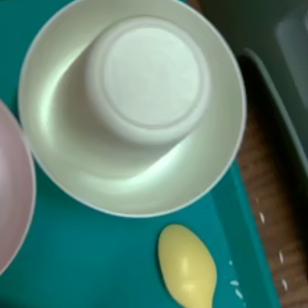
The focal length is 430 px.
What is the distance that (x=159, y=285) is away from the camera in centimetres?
26.1

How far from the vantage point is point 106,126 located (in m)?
0.18

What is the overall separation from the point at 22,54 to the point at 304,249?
0.22m

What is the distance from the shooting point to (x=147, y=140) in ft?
0.60

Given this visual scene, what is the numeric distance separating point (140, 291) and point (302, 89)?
0.15 metres

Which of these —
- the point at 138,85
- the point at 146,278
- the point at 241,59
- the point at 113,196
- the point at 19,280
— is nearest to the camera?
the point at 138,85

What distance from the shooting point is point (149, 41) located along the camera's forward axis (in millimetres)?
184

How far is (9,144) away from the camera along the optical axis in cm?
21.5

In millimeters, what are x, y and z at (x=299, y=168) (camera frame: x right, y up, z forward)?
(89, -10, 277)

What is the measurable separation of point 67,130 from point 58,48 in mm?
43

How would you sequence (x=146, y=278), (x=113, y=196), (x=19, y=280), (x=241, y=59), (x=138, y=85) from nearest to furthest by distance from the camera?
(x=138, y=85) → (x=113, y=196) → (x=19, y=280) → (x=146, y=278) → (x=241, y=59)

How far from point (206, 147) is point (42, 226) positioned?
104 mm

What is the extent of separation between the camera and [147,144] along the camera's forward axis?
0.18 metres

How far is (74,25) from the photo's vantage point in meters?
0.21

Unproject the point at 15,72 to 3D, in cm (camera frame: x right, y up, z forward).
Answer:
(-8.3, 4.9, 25.2)

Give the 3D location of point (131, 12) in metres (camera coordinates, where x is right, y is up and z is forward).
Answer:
(-0.012, 0.072, 0.223)

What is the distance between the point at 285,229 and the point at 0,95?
0.665 feet

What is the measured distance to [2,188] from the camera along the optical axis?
23.2 cm

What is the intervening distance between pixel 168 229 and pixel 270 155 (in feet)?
0.29

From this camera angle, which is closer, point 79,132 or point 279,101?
point 79,132

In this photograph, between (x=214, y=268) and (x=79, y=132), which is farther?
(x=214, y=268)

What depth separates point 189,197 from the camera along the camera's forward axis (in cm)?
22.5

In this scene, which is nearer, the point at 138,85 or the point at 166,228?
the point at 138,85
